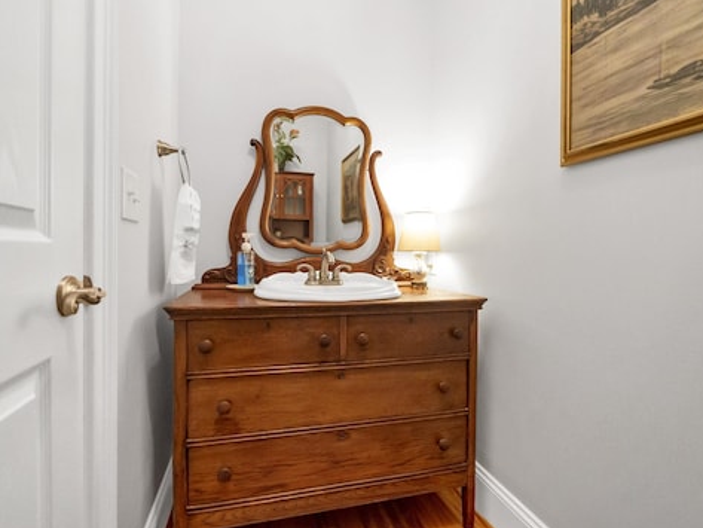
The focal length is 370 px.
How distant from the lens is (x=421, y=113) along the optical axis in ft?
6.45

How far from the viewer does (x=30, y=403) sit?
0.56 m

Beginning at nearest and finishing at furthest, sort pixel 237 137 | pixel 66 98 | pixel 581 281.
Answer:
1. pixel 66 98
2. pixel 581 281
3. pixel 237 137

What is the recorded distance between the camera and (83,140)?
0.72 m

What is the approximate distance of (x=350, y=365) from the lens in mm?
1261

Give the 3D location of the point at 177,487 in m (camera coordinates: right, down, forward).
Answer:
(-0.53, 0.67, 1.12)

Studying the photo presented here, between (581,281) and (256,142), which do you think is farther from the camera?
(256,142)

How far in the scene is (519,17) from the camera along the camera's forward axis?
1358 mm

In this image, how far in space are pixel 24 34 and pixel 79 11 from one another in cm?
24

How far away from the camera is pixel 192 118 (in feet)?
5.53

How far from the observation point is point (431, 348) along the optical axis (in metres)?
1.36

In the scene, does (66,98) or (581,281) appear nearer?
(66,98)

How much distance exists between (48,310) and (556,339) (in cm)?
131

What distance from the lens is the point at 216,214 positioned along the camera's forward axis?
1.72 meters

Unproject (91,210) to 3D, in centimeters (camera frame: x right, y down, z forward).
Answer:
(-54, -11, 75)

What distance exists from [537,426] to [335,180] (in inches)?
51.8

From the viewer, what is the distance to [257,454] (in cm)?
118

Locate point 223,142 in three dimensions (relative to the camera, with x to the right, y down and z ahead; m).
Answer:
(-0.60, -0.57, 1.72)

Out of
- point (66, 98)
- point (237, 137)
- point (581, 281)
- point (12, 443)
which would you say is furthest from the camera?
point (237, 137)

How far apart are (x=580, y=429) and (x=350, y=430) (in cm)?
70

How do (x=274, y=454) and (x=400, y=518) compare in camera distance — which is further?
(x=400, y=518)

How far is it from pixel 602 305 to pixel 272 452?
1083 mm

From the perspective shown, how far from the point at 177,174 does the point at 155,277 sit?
567 millimetres
